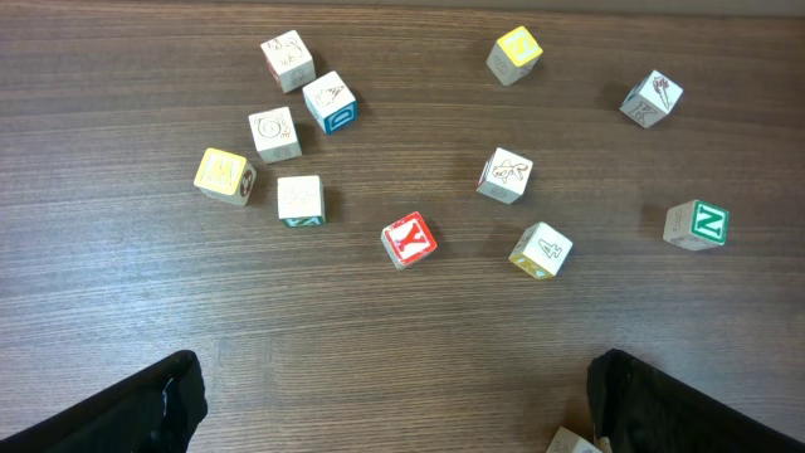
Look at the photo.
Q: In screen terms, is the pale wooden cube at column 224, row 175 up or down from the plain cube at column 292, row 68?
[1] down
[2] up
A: 1
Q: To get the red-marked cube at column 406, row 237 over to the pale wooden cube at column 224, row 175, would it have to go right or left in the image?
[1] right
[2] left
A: 2
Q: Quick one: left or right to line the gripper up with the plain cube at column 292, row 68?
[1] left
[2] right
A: 1
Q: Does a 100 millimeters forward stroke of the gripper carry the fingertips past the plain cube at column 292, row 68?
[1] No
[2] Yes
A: 1
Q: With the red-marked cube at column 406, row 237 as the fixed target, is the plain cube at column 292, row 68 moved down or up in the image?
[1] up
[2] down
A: 2
